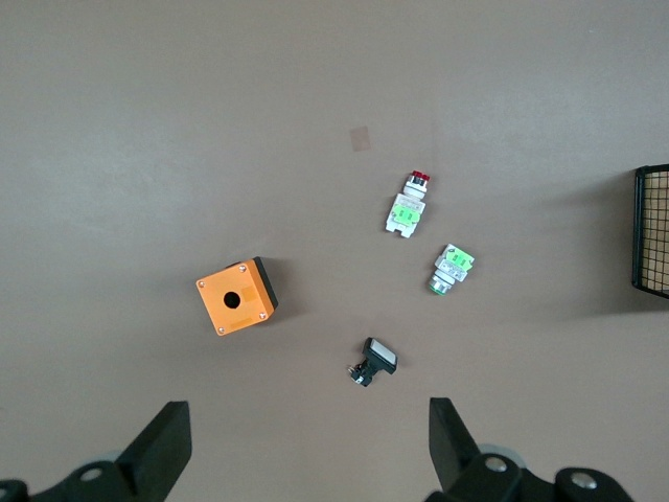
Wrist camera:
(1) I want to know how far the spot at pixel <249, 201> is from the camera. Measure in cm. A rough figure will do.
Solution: The distance between the lens and the spot at pixel <249, 201> is 55 centimeters.
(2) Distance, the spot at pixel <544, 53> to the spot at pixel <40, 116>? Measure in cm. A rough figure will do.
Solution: distance from the spot at pixel <544, 53> to the spot at pixel <40, 116> is roughly 67 centimeters
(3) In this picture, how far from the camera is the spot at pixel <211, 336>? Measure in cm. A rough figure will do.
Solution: Relative to the camera, the spot at pixel <211, 336> sits at a depth of 58 centimeters.
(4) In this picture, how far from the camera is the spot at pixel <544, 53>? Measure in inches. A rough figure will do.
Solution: From where the picture was taken, the spot at pixel <544, 53> is about 20 inches away.
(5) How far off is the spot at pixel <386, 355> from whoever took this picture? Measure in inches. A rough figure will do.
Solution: Relative to the camera, the spot at pixel <386, 355> sits at a depth of 22 inches.
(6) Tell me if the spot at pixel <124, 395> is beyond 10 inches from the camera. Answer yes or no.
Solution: yes
